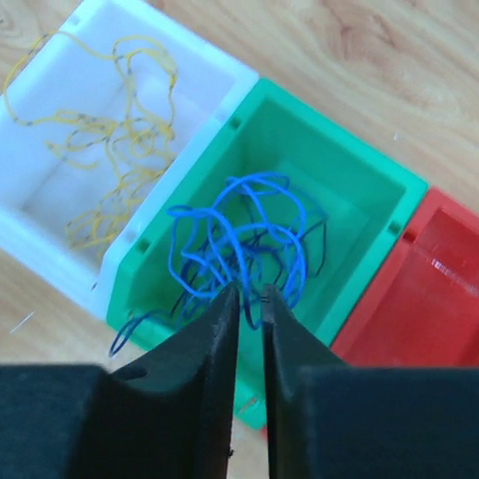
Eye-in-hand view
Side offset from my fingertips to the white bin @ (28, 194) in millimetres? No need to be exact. The lateral shift required before the jaws line up with the white bin @ (28, 194) is 172 mm to the left.
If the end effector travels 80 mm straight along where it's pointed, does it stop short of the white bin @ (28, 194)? yes
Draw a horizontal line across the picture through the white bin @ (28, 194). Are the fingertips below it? Yes.
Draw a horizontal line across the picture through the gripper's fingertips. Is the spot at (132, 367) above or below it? The spot at (132, 367) appears below the gripper's fingertips in the picture.
